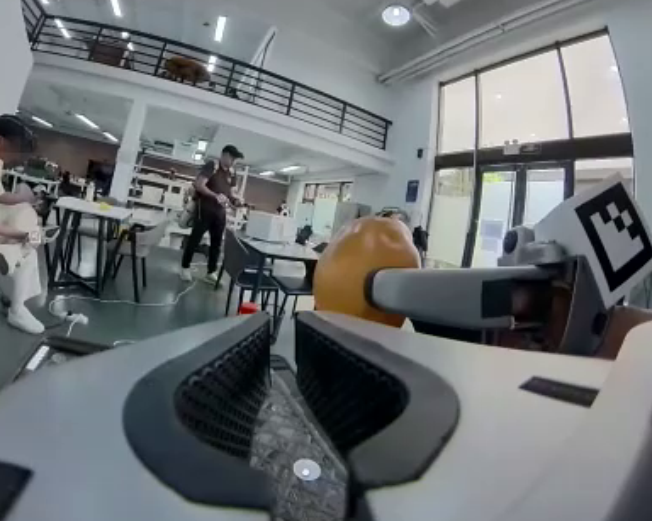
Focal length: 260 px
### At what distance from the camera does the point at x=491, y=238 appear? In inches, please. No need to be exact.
Estimated at 153 in.

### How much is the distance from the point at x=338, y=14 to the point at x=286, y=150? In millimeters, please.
My estimate is 3283 mm.

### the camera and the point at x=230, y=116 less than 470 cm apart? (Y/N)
Y

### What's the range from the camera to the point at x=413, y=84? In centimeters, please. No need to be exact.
Somewhere near 471 cm.

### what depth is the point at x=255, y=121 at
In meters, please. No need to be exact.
About 3.75 m from the camera.

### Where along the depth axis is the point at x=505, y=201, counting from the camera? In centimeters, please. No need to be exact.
Its depth is about 369 cm.

